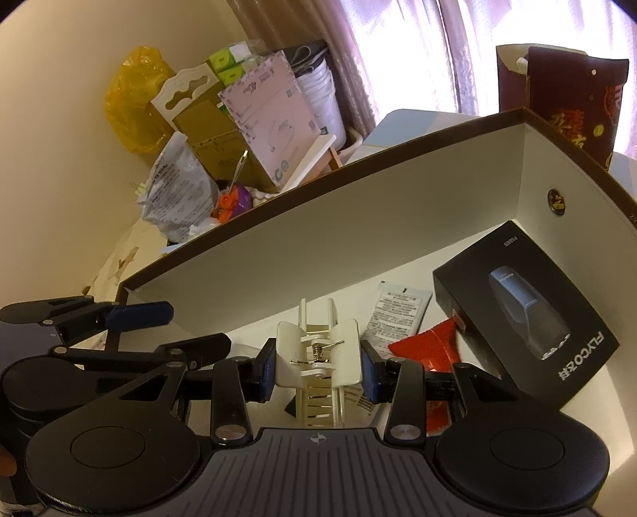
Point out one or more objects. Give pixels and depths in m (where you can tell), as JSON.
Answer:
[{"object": "big open box", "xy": [319, 255], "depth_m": 0.223}, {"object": "dark red gift bag", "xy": [565, 103]}, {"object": "yellow bag", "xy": [131, 103], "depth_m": 0.874}, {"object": "white sachet", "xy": [398, 314], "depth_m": 0.223}, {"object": "crinkled plastic bag", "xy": [179, 191], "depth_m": 0.844}, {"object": "black FLYCO box", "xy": [526, 330], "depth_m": 0.144}]

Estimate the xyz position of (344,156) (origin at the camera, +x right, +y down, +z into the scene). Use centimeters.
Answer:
(12.7, -55.9, 132.0)

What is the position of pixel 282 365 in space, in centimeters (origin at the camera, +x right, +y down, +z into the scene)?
(-1.5, 3.9, 12.4)

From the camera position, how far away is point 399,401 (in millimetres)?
71

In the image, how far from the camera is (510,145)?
0.166 m

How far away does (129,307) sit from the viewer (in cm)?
17.6

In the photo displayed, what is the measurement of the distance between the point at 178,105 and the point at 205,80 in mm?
176

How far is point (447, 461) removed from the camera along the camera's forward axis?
46 mm

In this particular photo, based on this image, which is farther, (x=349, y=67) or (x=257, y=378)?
(x=349, y=67)

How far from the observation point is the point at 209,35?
112.7cm

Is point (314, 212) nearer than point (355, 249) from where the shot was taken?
Yes

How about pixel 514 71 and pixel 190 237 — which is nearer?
pixel 514 71

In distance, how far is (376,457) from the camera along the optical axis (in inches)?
1.99

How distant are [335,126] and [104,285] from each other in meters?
1.281

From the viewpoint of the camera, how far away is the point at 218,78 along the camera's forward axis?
3.218ft

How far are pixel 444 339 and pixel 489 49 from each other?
1147mm

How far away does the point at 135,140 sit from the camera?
1013mm

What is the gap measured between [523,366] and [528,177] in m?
0.142
